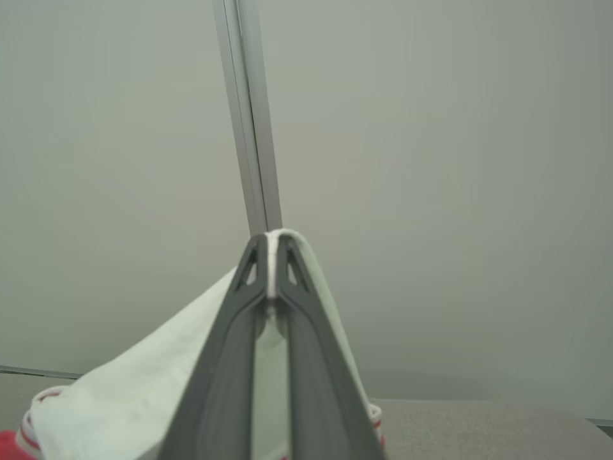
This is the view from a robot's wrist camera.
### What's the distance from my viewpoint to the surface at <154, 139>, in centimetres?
57cm.

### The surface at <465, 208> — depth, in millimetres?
563mm.

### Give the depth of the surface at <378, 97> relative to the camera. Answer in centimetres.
51cm.

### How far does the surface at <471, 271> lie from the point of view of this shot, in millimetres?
608mm.

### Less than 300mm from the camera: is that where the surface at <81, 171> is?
Nope.

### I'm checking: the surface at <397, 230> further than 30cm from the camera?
Yep.

